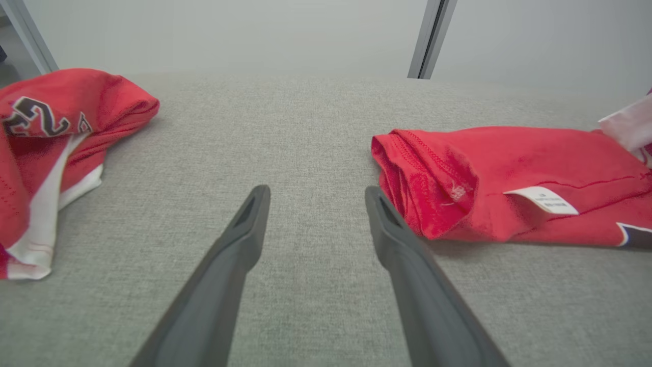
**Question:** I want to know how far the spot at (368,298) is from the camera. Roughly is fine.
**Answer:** It's about 0.13 m away.

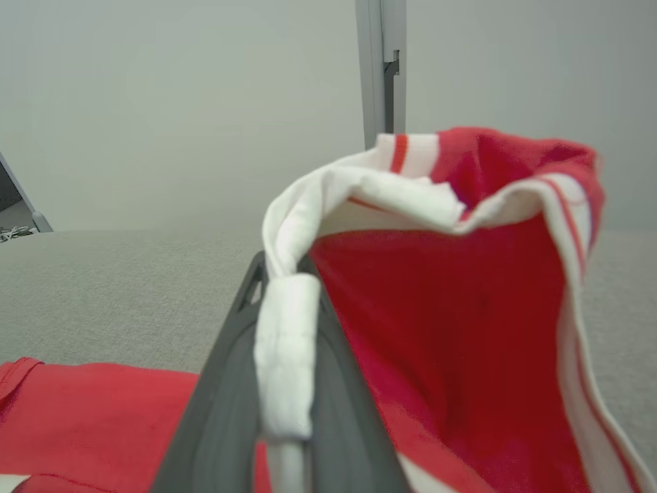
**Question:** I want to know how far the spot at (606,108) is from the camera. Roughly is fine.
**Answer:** It's about 0.49 m away.

